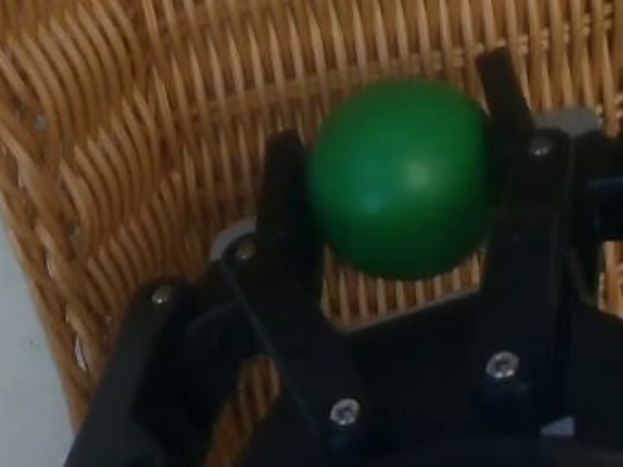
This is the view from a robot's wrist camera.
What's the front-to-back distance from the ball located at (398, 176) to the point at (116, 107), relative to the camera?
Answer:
Around 8.6 cm.
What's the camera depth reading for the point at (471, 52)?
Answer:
Around 28.9 cm.
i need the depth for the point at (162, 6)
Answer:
Around 28.5 cm.
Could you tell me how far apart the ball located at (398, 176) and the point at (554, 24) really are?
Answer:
Around 10.8 cm.
